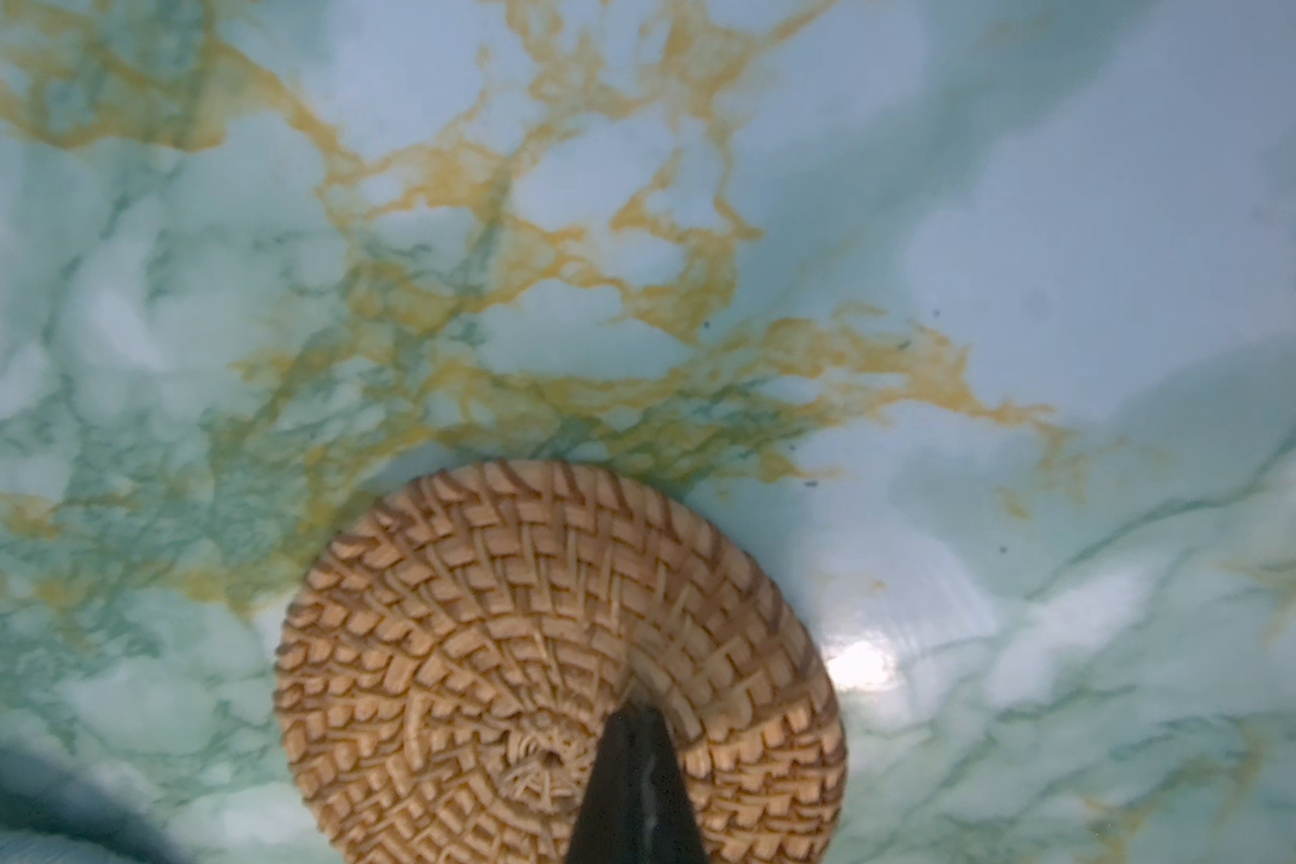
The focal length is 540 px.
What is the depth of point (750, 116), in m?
0.074
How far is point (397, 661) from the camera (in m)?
0.096
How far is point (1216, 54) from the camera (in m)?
0.067
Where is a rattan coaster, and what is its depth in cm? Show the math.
Pixel: (523, 595)
Edge pixels: (275, 698), (832, 689)
Size in the image = √((832 − 275)² + (698 − 689)²) = 557 px
Physical size ≈ 10.0 cm
Depth = focal length × physical size ÷ size in the image = 540 × 10.0 ÷ 557 = 9.7 cm
